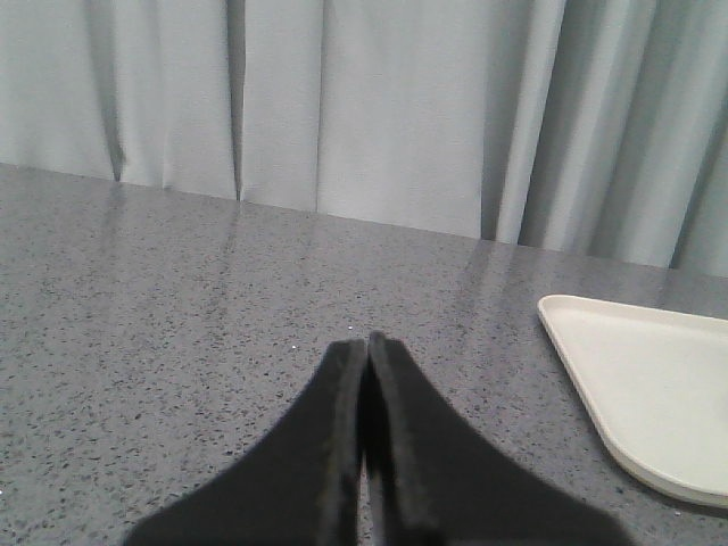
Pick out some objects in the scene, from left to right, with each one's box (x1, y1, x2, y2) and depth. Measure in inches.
- white curtain: [0, 0, 728, 275]; 23.8 in
- white tray: [538, 295, 728, 507]; 14.1 in

